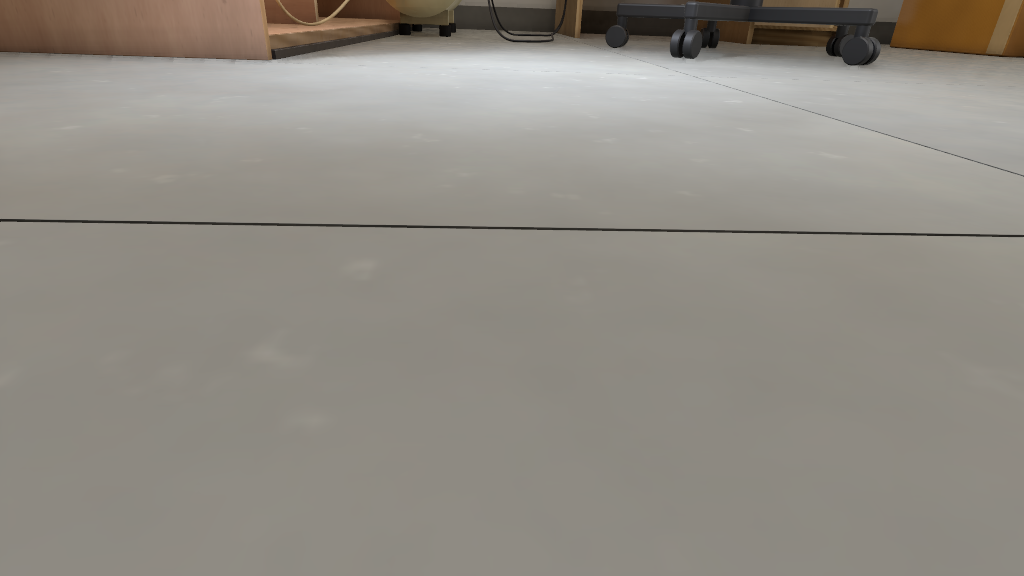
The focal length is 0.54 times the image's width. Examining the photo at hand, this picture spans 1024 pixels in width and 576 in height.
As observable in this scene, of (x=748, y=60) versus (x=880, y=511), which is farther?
(x=748, y=60)

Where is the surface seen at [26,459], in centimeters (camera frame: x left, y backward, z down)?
(7.8, -9.0, 2.7)

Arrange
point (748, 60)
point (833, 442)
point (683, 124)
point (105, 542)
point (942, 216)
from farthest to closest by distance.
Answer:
point (748, 60), point (683, 124), point (942, 216), point (833, 442), point (105, 542)

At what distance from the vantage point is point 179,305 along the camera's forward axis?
13.7 cm

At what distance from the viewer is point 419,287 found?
15.0 centimetres

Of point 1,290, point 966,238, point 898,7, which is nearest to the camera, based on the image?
point 1,290

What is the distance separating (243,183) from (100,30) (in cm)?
69.3

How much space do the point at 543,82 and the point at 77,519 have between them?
0.60 metres

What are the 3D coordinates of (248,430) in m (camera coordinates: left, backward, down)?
(0.046, -0.098, 0.025)

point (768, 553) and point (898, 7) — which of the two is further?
point (898, 7)

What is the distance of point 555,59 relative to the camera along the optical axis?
3.089 ft

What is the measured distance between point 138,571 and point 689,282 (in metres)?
0.14

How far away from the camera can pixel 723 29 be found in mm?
2095

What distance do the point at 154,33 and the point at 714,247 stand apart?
0.81 meters

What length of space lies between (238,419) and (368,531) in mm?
37

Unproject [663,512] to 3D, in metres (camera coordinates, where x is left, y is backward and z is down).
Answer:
(-0.023, -0.085, 0.034)

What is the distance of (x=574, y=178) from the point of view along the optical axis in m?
0.26

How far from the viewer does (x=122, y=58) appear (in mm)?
696

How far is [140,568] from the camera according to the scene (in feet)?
0.24

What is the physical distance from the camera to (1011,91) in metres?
0.71

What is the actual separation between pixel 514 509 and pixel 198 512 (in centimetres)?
4.6

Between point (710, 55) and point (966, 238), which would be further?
point (710, 55)

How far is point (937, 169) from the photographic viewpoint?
0.30 metres
